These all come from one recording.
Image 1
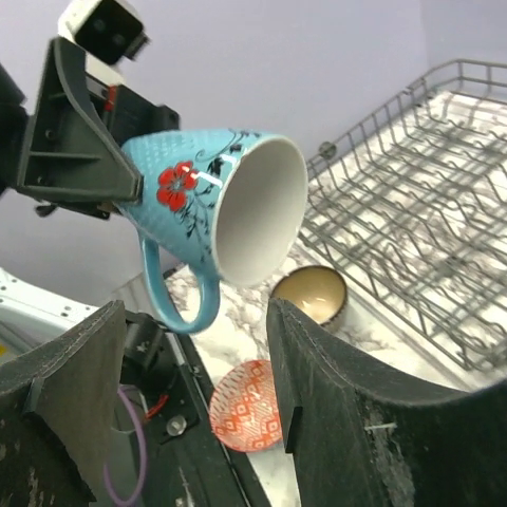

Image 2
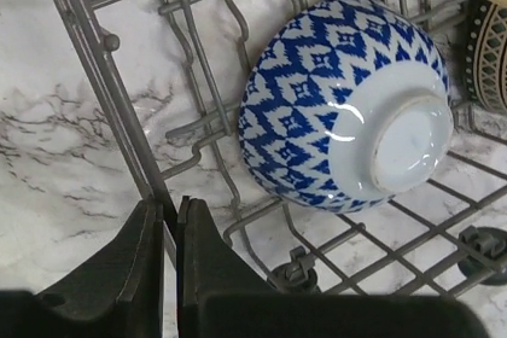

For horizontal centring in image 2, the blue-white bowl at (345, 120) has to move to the left.
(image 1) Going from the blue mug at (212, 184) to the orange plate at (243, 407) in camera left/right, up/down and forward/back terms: 39 mm right, 235 mm down and 359 mm forward.
